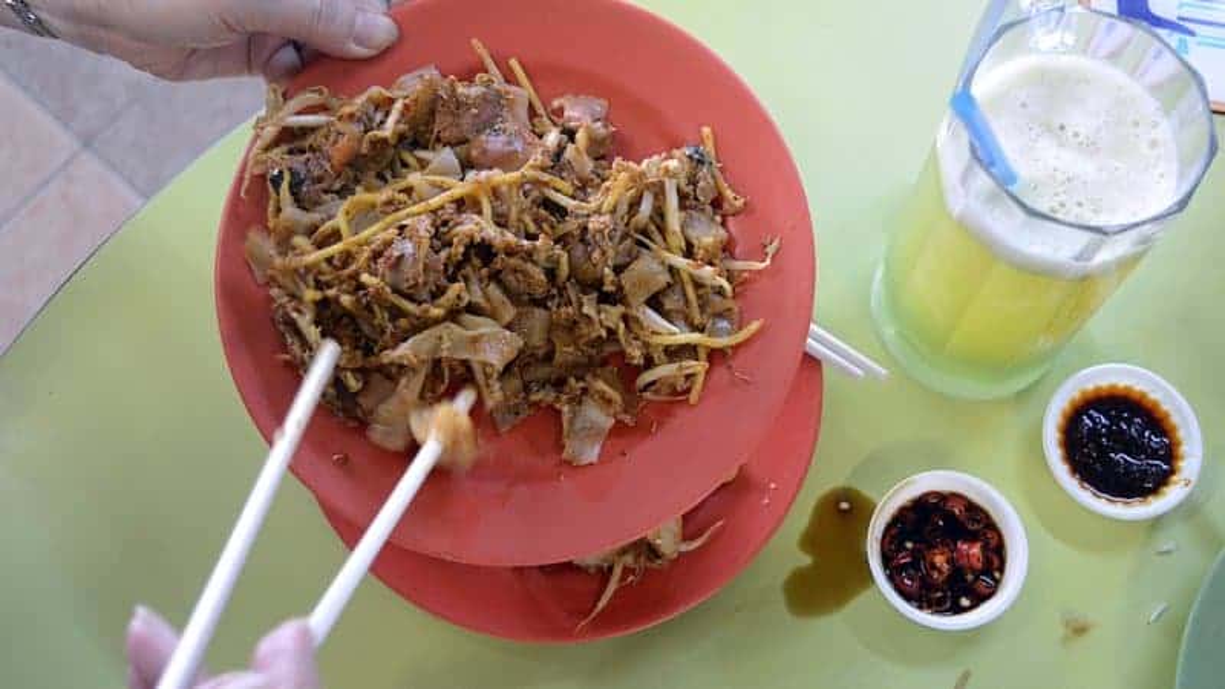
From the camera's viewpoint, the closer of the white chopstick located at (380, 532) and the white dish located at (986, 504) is the white chopstick.
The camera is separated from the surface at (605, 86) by 70.4 centimetres.
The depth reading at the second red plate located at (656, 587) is 69.0 centimetres.
